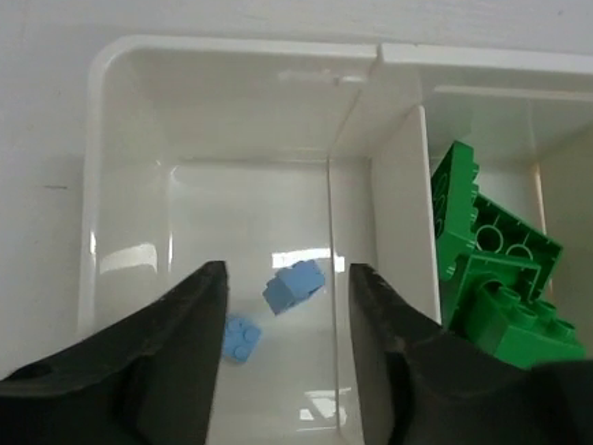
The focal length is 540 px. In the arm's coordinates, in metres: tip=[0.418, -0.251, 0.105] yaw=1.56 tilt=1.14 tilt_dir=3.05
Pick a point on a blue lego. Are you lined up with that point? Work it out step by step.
Blue lego: pixel (241, 332)
Going straight down, the gripper lands at: (267, 301)
Error right in the image ≈ -0.012 m
Error up in the image ≈ -0.013 m
Image right, in the arm's axes = (cos(yaw), sin(yaw)) = (cos(1.56), sin(1.56)) = (0.011, 1.000)
Image up, in the arm's axes = (-sin(yaw), cos(yaw)) = (-1.000, 0.011)
Move = error right × image right + error up × image up = -0.012 × (0.011, 1.000) + (-0.013) × (-1.000, 0.011) = (0.013, -0.012) m
Goal = tip + move = (0.418, -0.251) + (0.013, -0.012) = (0.431, -0.263) m
Distance to move = √(0.013² + (-0.012)²) = 0.018 m
Lined up (within 0.02 m)? 0.018 < 0.02, so yes
